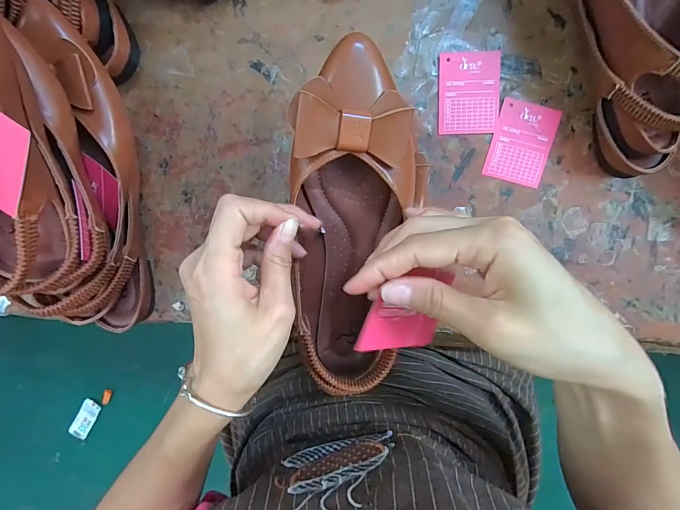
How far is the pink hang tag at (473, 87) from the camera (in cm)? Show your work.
Edges: (469, 52), (469, 134)
Physical size parallel to the image plane ≈ 7.7 cm
Size in the image = 134 − 52 = 82 px
Focal length ≈ 360 px
Distance from the camera = focal length × physical size / size in the image = 360 × 7.7 / 82 = 33.8 cm
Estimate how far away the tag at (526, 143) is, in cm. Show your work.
Edges: (534, 103), (510, 182)
Physical size parallel to the image plane ≈ 7.8 cm
Size in the image = √((534 − 510)² + (182 − 103)²) = 83 px
Distance from the camera = focal length × physical size / size in the image = 360 × 7.8 / 83 = 33.8 cm
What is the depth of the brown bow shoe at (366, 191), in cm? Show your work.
Edges: (355, 31), (364, 393)
Physical size parallel to the image plane ≈ 26.0 cm
Size in the image = √((364 − 355)² + (393 − 31)²) = 362 px
Distance from the camera = focal length × physical size / size in the image = 360 × 26.0 / 362 = 25.9 cm
